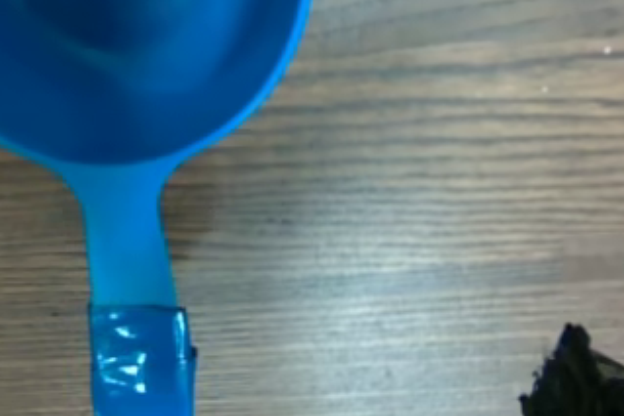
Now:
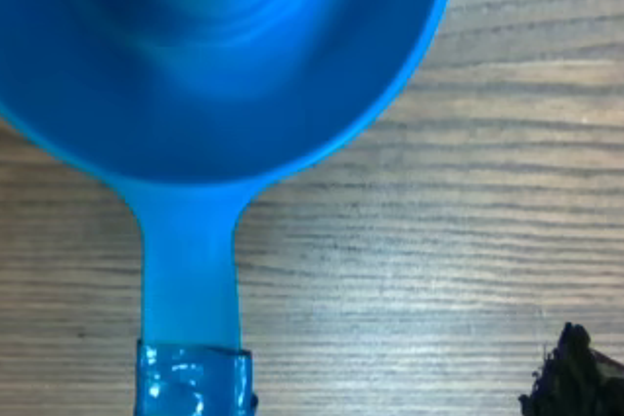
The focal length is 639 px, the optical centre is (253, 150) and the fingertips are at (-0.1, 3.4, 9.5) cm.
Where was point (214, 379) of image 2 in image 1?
[154, 334]
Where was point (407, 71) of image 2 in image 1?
[288, 59]
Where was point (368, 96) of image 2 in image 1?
[259, 80]
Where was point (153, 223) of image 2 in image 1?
[91, 200]
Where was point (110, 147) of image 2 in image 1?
[53, 138]
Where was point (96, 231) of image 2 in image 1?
[59, 218]
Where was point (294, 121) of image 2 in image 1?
[209, 108]
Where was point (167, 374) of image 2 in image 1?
[112, 332]
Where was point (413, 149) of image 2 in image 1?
[331, 129]
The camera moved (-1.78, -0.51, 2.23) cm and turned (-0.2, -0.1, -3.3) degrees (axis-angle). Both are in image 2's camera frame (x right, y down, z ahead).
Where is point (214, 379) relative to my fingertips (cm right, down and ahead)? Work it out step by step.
Same point in image 1: (154, 334)
Lens distortion: small
With the camera's turn undone = (154, 334) rotated by (0.2, 0.1, 3.3) degrees = (145, 326)
Shift in x = 145 - 214 = -69 px
Pixels from centre = 145 - 253 = -108 px
Depth = (focal length * move right - pixels from centre * move ahead) / shift = (639 * (-1.78) - (-108) * 2.23) / (-69) = (-1137.42 - (-240.84)) / (-69) = -896.58 / (-69) = 13.0 cm
Right of the camera = (x - centre x) * depth / focal length = (214 - 253) * 13.0 / 639 = -0.8 cm
Down from the camera = (y - centre y) * depth / focal length = (379 - 150) * 13.0 / 639 = 4.7 cm
From the fingertips = (right, down, depth) - fingertips = (-0.8, 4.7, 13.0) - (-0.1, 3.4, 9.5) = (-0.7, 1.3, 3.5) cm
If I closed now, would that point be between the fingertips? no
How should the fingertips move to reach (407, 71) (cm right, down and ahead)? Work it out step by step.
Same point in image 1: (288, 59)
Lens distortion: small
With the camera's turn undone = (288, 59) rotated by (0.2, 0.1, 3.3) degrees = (294, 59)
Shift in x = 294 - 407 = -113 px
Pixels from centre = 294 - 253 = 41 px
Depth = (focal length * move right - pixels from centre * move ahead) / shift = (639 * (-1.78) - 41 * 2.23) / (-113) = (-1137.42 - 91.43) / (-113) = -1228.85 / (-113) = 10.9 cm
Right of the camera = (x - centre x) * depth / focal length = (407 - 253) * 10.9 / 639 = 2.6 cm
Down from the camera = (y - centre y) * depth / focal length = (71 - 150) * 10.9 / 639 = -1.3 cm
From the fingertips = (right, down, depth) - fingertips = (2.6, -1.3, 10.9) - (-0.1, 3.4, 9.5) = (2.7, -4.7, 1.4) cm
If I closed now, would that point be between the fingertips? no
